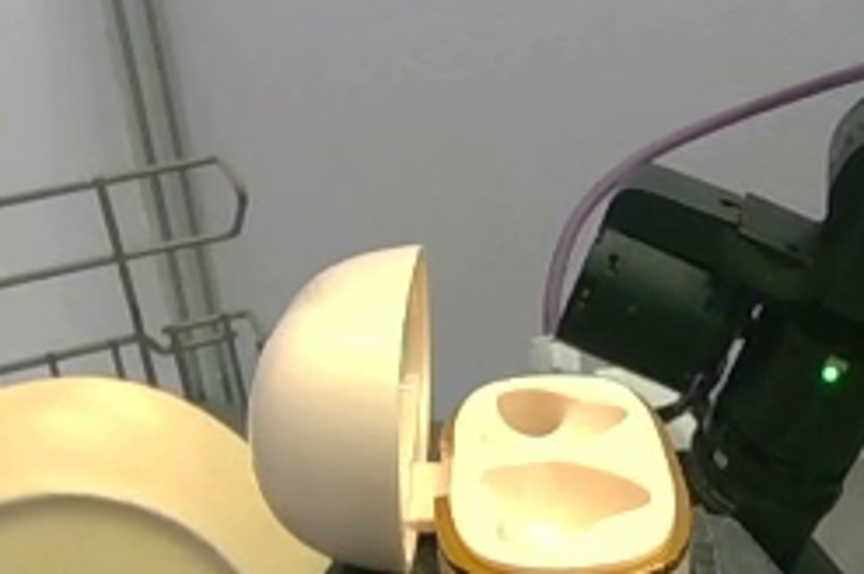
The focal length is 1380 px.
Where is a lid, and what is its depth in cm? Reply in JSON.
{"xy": [341, 390], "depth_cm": 11.4}
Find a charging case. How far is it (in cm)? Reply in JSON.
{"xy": [550, 495], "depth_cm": 12.1}
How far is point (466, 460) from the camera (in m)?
0.125
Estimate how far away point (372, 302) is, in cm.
12.3
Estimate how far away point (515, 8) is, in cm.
86.1
